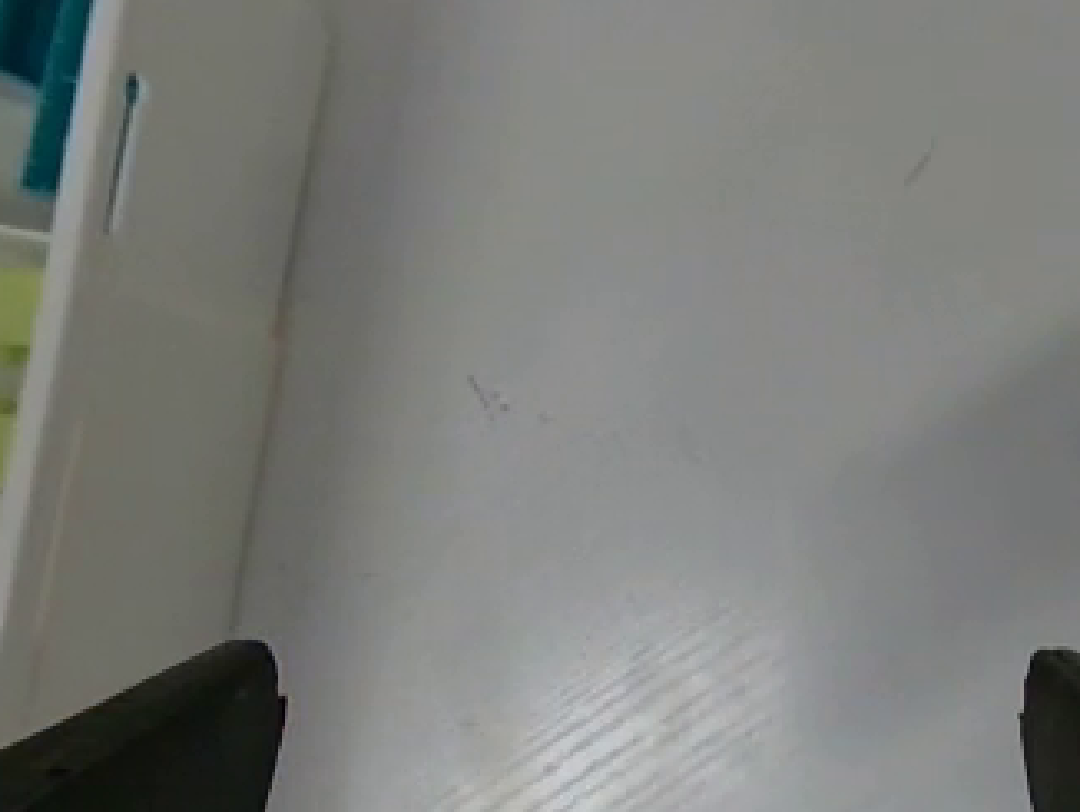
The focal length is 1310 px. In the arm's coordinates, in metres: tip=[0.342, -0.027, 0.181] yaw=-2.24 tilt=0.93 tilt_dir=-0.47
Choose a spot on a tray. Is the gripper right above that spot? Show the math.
Tray: pixel (220, 124)
Going straight down, the gripper lands at: (860, 616)
Offset right in the image ≈ -0.140 m
Offset up in the image ≈ 0.114 m
Image right, in the arm's axes = (cos(yaw), sin(yaw)) = (cos(-2.24), sin(-2.24)) = (-0.620, -0.784)
Image up, in the arm's axes = (-sin(yaw), cos(yaw)) = (0.784, -0.620)
Move = offset right × image right + offset up × image up = -0.140 × (-0.620, -0.784) + 0.114 × (0.784, -0.620) = (0.176, 0.039) m
Target = tip + move = (0.342, -0.027) + (0.176, 0.039) = (0.518, 0.012) m
Distance to move = √(0.176² + 0.039²) = 0.180 m
Lined up (within 0.02 m)? 0.180 ≥ 0.02, so no
